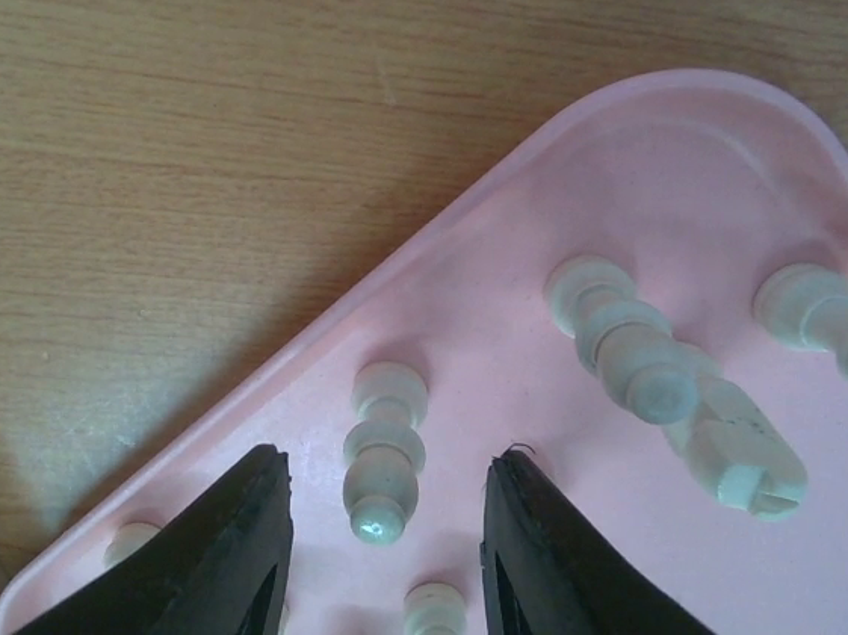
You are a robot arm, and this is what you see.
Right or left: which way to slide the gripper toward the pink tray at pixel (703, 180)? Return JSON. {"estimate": "right"}
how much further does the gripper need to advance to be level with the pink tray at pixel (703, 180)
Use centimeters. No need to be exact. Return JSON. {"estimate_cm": 4}
